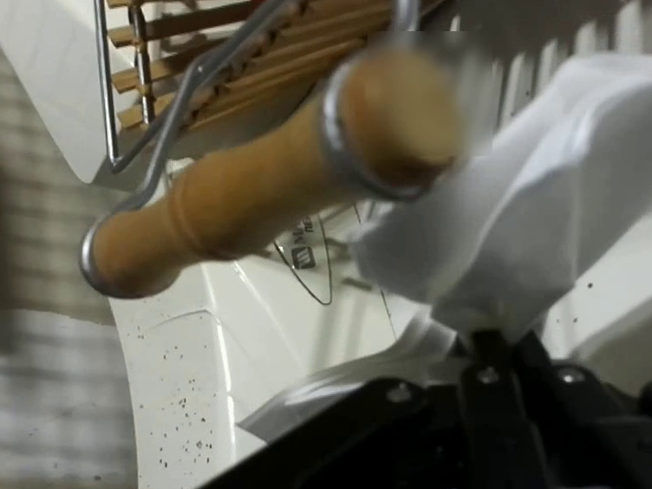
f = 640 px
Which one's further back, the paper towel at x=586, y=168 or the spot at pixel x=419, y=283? the spot at pixel x=419, y=283
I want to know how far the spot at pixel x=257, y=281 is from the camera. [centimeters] 29.0 cm
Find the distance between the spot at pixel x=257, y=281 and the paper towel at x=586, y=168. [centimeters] 19.0 cm
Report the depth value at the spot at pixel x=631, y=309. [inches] 7.5 in
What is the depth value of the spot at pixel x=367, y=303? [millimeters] 284 mm
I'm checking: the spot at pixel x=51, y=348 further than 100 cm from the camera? nope
